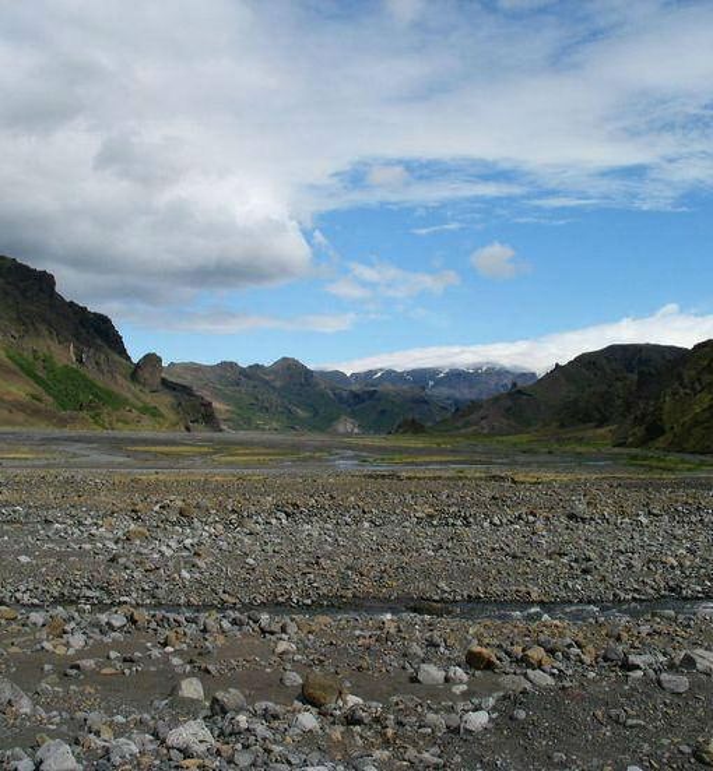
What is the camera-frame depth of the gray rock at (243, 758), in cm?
1108.6
